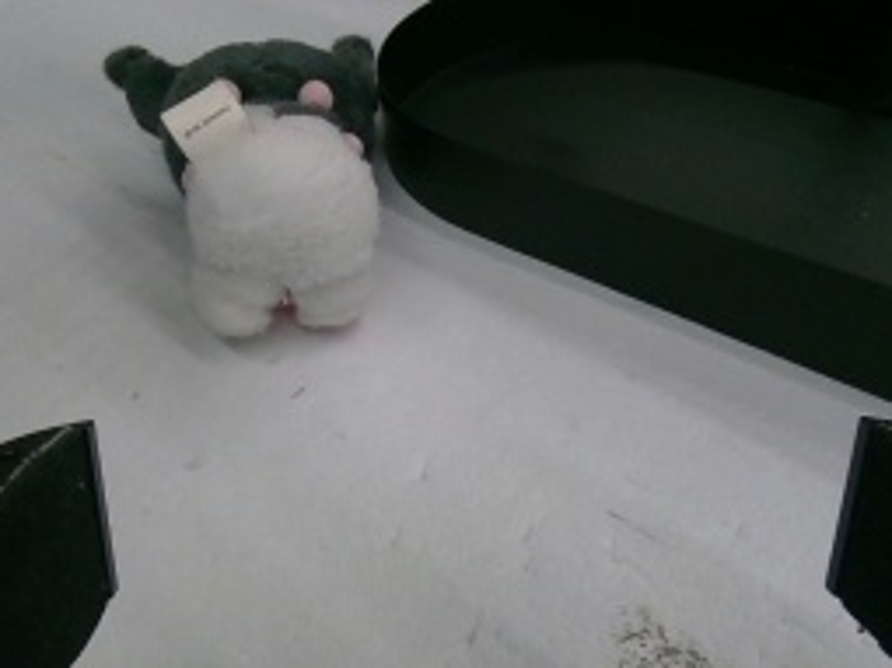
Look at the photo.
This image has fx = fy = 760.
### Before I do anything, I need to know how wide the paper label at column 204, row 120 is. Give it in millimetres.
It measures about 17 mm.

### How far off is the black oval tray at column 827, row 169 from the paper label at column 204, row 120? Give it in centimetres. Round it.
They're about 20 cm apart.

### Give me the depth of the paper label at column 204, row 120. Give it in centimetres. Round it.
Depth: 18 cm.

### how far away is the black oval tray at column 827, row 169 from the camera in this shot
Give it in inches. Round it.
The depth is 10 in.

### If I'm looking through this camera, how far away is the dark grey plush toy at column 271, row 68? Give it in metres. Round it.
Close to 0.21 m.

